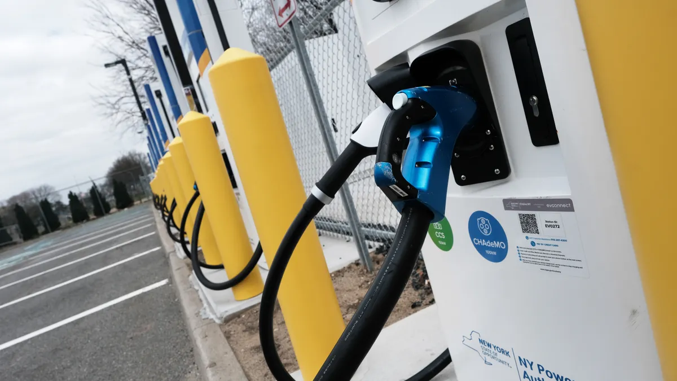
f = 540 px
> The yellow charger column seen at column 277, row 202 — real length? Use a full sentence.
The object referred to as the yellow charger column seen at column 277, row 202 is roughly 3.7 ft long.
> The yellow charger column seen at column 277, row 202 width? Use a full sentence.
The true width of the yellow charger column seen at column 277, row 202 is 0.6 ft.
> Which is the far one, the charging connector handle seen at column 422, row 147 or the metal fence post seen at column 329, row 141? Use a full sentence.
Comparing the charging connector handle seen at column 422, row 147 with the metal fence post seen at column 329, row 141, the object at greater depth is the metal fence post.
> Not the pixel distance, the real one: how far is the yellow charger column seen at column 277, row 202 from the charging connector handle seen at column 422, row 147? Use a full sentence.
The vector from the yellow charger column seen at column 277, row 202 to the charging connector handle seen at column 422, row 147 has a length of 2.8 ft.
